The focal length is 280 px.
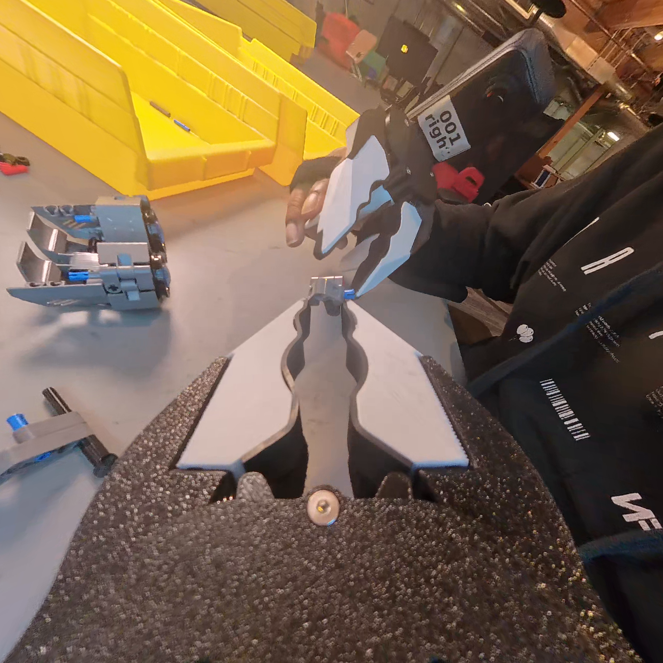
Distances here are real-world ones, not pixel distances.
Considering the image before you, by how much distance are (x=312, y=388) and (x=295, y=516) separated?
0.166 meters

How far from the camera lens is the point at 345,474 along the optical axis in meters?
0.185

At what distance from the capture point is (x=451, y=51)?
13.756ft

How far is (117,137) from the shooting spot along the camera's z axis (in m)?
0.213

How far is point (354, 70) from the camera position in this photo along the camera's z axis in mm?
2397

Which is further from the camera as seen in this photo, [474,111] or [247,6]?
[247,6]

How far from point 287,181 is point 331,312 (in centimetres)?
34.8

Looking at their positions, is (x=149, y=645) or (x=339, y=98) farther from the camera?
(x=339, y=98)

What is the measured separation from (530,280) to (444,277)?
0.416 ft

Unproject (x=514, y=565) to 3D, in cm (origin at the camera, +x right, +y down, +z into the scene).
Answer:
(3.0, 3.8, 4.5)

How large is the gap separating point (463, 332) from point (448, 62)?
5.842 metres

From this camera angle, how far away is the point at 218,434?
69 millimetres

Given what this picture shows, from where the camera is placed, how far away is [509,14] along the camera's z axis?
398.4 cm

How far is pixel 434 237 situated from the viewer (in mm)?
366

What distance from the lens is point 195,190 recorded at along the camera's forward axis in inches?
12.22

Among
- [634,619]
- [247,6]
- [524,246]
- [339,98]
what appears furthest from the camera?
[339,98]

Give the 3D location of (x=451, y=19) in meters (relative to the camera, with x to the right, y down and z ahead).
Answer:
(1.731, -4.519, 4.025)

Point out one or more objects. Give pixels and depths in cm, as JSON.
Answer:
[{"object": "table", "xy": [215, 229], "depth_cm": 28.3}, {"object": "grey twin-turbine brick model", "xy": [107, 259], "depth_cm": 15.6}, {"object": "black axle", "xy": [95, 452], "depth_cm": 13.0}, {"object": "small grey brick assembly", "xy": [322, 292], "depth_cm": 12.6}]
